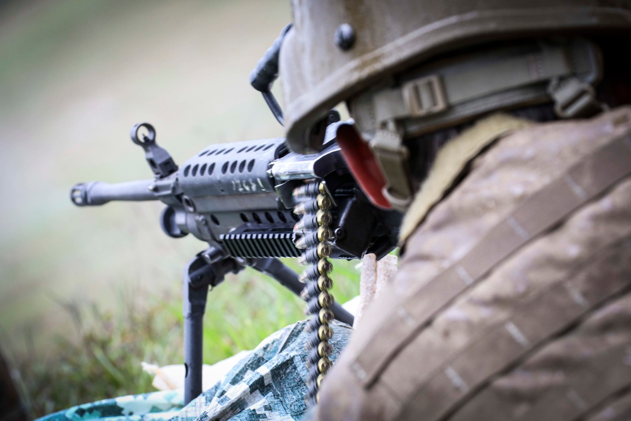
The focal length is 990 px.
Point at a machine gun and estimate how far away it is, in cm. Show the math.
Location: (257, 221)
Endpoints: (72, 189), (393, 247)
Size in pixels = sqrt((393 - 72)**2 + (247 - 189)**2) = 326 px
Physical size ~ 45.8 cm
Distance = focal length * physical size / size in pixels = 990 * 45.8 / 326 = 139.1 cm
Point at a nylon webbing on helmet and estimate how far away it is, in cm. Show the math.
Location: (474, 98)
Endpoints: (364, 136), (597, 56)
Size in pixels = sqrt((597 - 364)**2 + (136 - 56)**2) = 246 px
Physical size ~ 22.2 cm
Distance = focal length * physical size / size in pixels = 990 * 22.2 / 246 = 89.3 cm
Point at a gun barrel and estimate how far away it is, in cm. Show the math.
Location: (111, 192)
Endpoints: (70, 195), (150, 190)
Size in pixels = sqrt((150 - 70)**2 + (195 - 190)**2) = 80 px
Physical size ~ 14.2 cm
Distance = focal length * physical size / size in pixels = 990 * 14.2 / 80 = 175.7 cm
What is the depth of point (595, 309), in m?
0.838
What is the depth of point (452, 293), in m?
0.860
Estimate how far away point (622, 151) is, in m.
0.853
